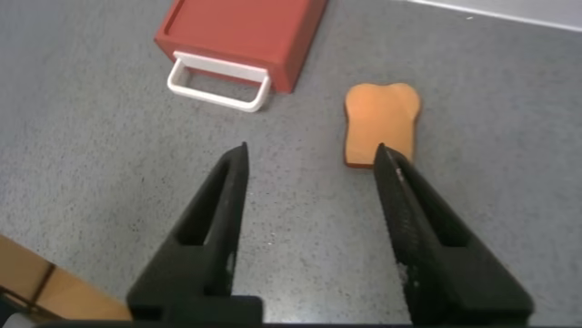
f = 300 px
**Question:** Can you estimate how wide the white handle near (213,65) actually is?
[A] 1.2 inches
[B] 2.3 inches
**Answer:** [B]

